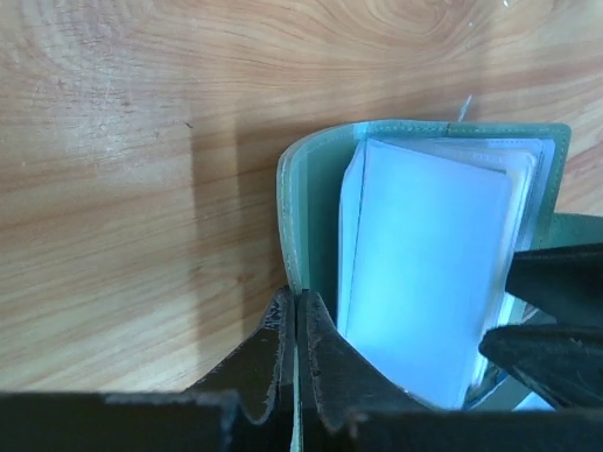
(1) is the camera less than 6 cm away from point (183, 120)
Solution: No.
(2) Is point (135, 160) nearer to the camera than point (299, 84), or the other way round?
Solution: point (135, 160)
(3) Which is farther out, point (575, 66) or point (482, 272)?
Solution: point (575, 66)
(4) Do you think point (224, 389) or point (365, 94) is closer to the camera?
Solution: point (224, 389)
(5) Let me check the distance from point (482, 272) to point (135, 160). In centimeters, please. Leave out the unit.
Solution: 10
